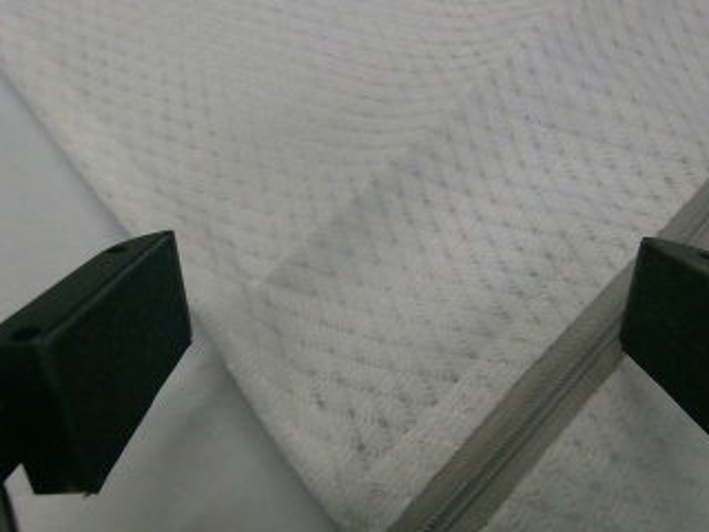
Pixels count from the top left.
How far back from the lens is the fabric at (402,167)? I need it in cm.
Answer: Measured from the camera, the fabric at (402,167) is 14 cm away.
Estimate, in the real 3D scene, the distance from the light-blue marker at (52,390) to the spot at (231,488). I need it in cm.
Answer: This photo doesn't show any light-blue marker.
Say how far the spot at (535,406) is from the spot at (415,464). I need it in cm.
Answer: The 3D distance between the spot at (535,406) and the spot at (415,464) comes to 3 cm.
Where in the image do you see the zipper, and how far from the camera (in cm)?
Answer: (570,366), 11 cm
